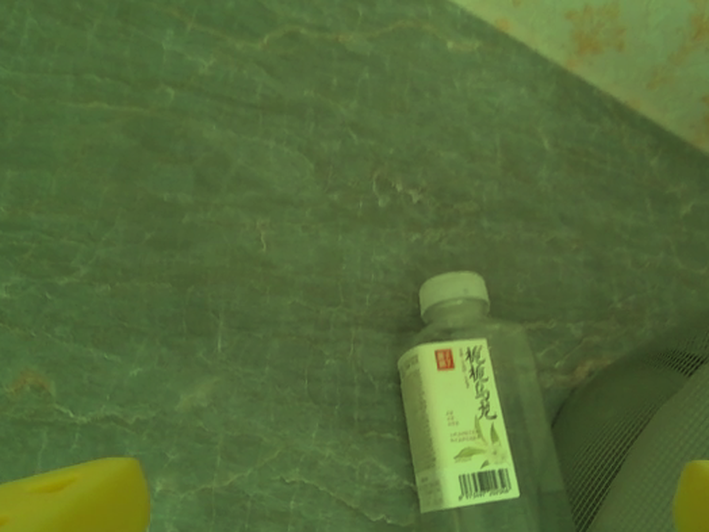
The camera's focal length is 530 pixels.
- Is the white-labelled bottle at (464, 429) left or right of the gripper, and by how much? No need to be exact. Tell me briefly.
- Maybe 1 inch to the right.
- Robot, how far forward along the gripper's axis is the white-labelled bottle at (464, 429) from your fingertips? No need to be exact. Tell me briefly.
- The white-labelled bottle at (464, 429): 5 inches.
